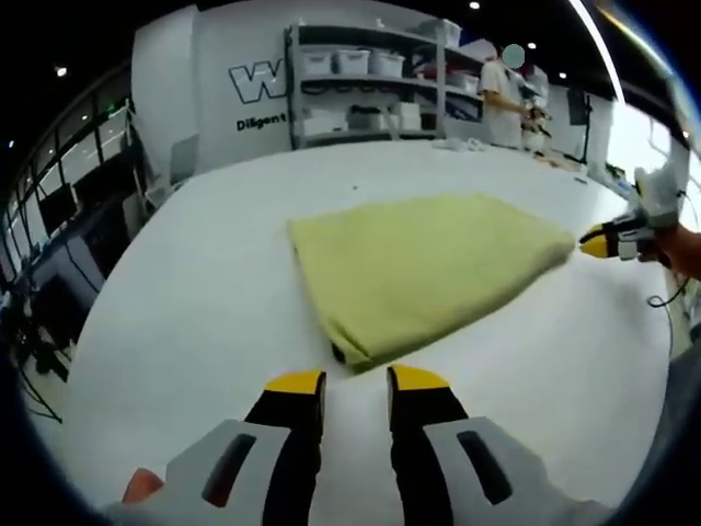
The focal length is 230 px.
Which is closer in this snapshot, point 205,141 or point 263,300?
point 263,300

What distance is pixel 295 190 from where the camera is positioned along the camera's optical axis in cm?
42.5

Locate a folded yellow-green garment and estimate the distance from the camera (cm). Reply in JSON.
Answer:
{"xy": [427, 269], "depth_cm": 20.9}

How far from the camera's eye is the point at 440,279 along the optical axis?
0.646 ft

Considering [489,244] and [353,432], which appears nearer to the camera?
[353,432]

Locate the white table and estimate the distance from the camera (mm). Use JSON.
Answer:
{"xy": [186, 329], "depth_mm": 164}

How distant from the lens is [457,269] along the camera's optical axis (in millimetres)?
208

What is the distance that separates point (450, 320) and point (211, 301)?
0.695 ft

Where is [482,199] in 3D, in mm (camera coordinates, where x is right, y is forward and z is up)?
(224, 360, 112)

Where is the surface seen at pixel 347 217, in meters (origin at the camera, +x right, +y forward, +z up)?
(-0.011, 0.302, 0.060)

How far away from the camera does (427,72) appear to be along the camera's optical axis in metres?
2.148

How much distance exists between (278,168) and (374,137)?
222.1 centimetres

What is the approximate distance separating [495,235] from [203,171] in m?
2.625

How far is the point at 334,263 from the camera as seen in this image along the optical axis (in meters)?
0.216

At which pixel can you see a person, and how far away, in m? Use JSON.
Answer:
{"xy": [506, 101], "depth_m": 1.035}

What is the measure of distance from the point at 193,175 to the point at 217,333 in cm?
190.9

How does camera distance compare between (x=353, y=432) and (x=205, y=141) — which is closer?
(x=353, y=432)

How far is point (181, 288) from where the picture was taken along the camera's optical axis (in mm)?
207

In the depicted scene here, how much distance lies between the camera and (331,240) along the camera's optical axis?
254 mm

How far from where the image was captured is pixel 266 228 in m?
0.302
